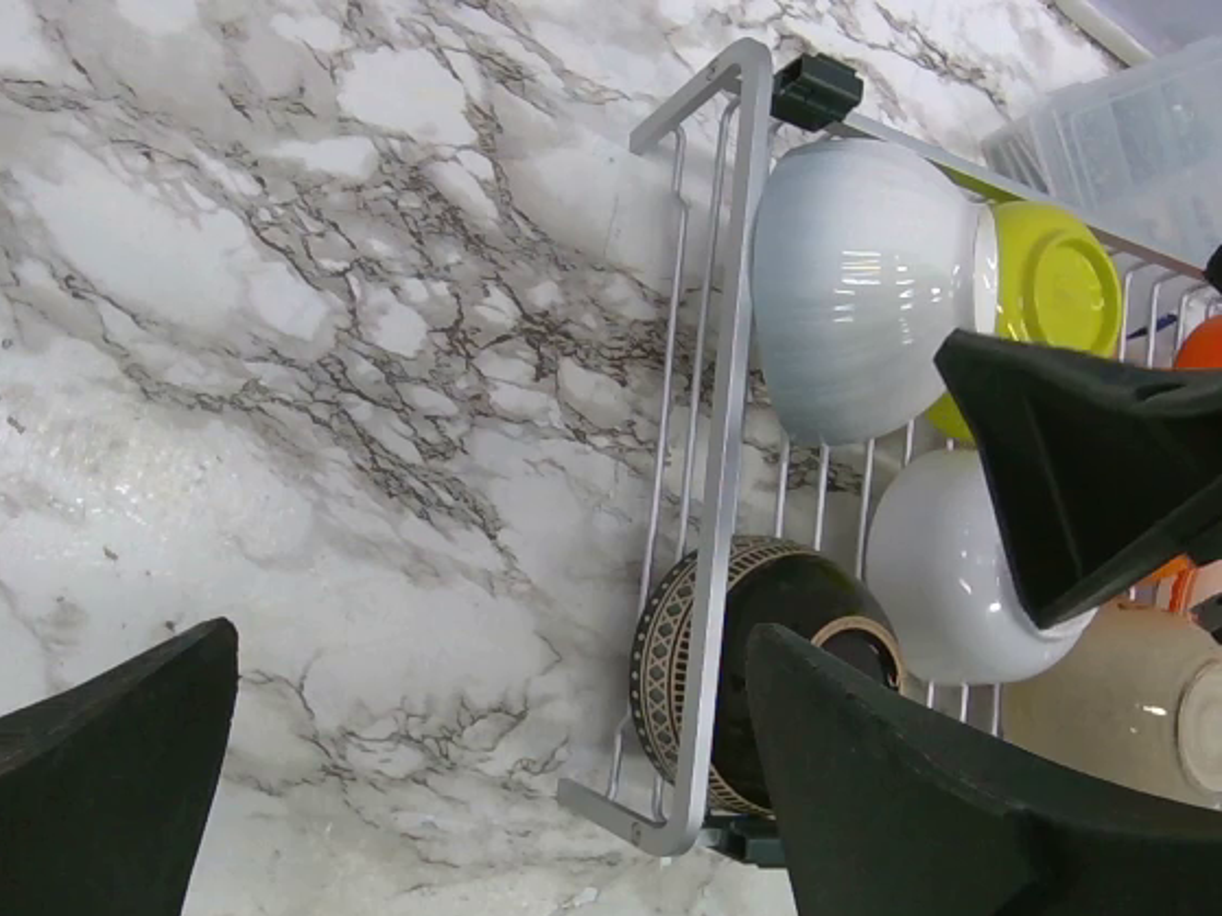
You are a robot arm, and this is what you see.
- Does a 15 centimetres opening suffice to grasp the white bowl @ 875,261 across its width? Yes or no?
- Yes.
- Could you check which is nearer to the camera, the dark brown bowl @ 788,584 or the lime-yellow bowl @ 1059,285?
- Pretty sure it's the dark brown bowl.
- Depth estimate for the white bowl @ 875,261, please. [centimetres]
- I'd say 28.7 centimetres.
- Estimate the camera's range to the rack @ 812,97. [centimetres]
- It's roughly 33.3 centimetres from the lens.
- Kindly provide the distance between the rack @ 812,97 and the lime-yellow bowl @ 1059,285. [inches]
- Around 5.4 inches.
